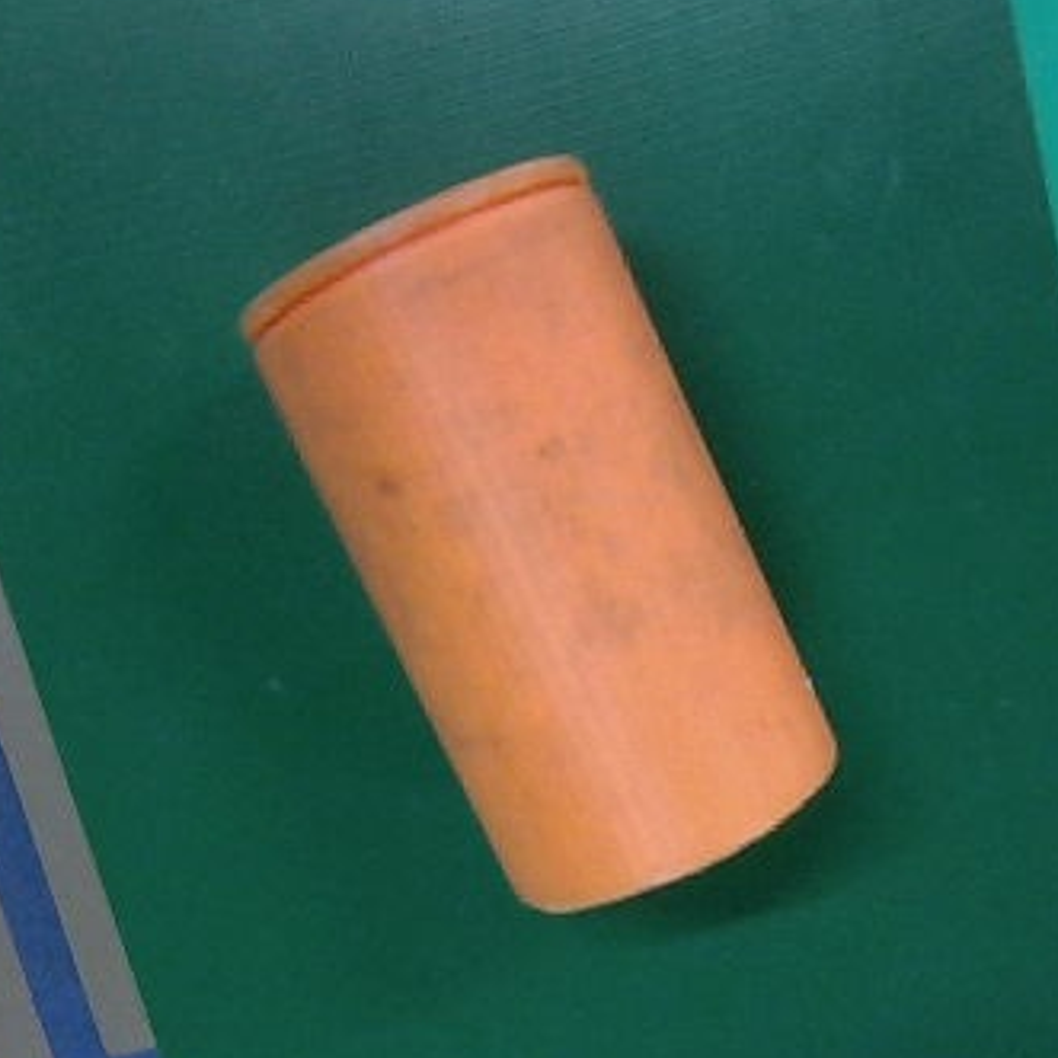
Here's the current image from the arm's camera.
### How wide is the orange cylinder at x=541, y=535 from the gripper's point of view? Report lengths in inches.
1.8

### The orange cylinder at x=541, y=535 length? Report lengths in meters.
0.083

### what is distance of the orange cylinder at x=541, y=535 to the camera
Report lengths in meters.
0.168

